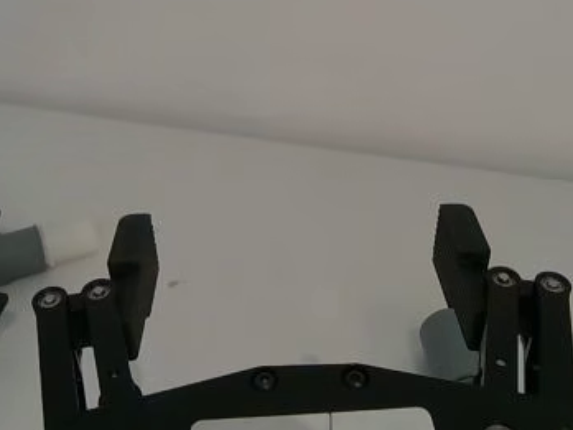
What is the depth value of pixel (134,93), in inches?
18.1
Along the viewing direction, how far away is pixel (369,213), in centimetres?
40.7
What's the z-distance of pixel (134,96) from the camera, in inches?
18.2
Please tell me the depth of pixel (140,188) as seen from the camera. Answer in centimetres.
40.9
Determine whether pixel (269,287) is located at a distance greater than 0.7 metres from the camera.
No
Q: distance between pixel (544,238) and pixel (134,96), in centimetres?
29.1
